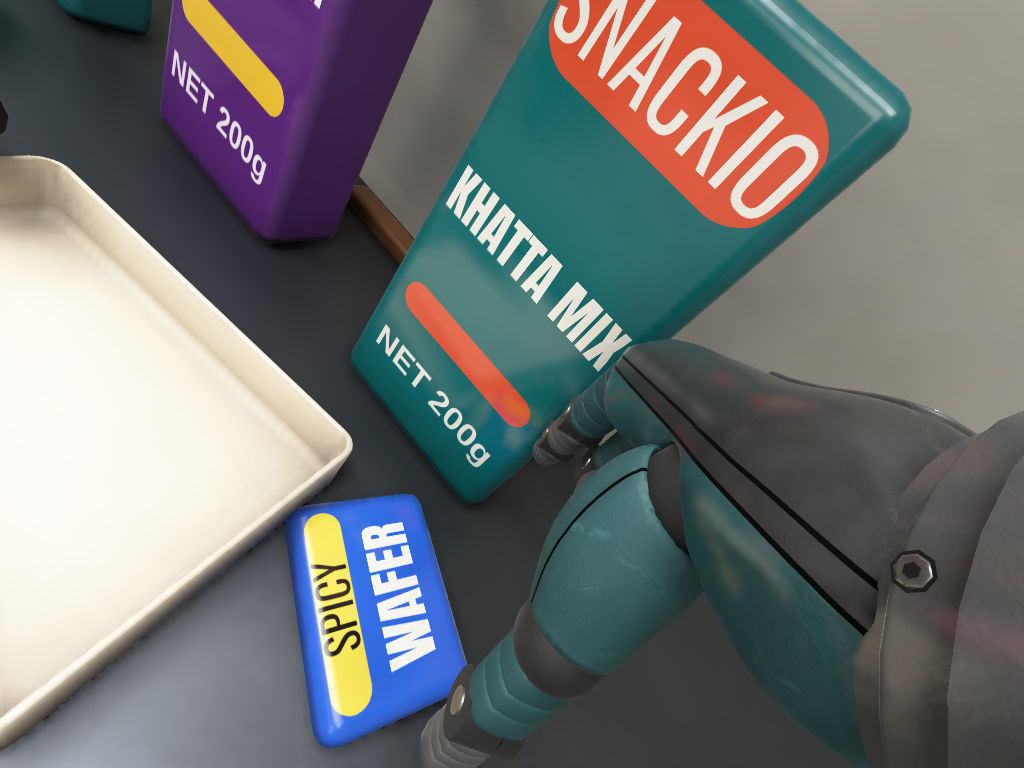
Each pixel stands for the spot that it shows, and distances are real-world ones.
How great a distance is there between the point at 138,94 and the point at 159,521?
0.319 m

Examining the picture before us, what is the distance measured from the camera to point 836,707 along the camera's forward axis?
52 millimetres

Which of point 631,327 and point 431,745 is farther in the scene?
point 631,327

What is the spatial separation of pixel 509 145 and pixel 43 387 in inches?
8.28

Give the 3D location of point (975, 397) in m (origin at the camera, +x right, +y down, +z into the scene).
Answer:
(0.298, 0.009, 0.302)

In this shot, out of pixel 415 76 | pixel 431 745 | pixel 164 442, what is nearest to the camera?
pixel 431 745

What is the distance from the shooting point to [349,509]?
214mm

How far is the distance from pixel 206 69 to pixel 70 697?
0.315m

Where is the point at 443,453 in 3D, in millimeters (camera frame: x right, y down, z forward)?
(-38, 39, 262)

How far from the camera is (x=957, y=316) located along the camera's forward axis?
295 millimetres

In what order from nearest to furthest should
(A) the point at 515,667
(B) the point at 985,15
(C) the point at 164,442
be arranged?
(A) the point at 515,667 < (C) the point at 164,442 < (B) the point at 985,15

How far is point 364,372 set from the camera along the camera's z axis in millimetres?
276

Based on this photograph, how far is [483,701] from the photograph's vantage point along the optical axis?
11.0cm

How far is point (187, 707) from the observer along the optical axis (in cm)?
15.9

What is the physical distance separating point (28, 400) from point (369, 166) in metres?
0.404

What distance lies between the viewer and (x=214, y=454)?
0.689 feet

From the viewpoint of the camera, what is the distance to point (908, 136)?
28.1 centimetres

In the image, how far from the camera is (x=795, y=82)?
0.442 ft

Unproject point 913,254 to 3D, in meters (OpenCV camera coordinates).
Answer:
(0.253, -0.082, 0.296)

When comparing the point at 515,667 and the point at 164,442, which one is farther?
the point at 164,442

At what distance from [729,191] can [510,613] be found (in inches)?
8.65

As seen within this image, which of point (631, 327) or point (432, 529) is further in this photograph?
point (432, 529)

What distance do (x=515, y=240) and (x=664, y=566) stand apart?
15.0 cm
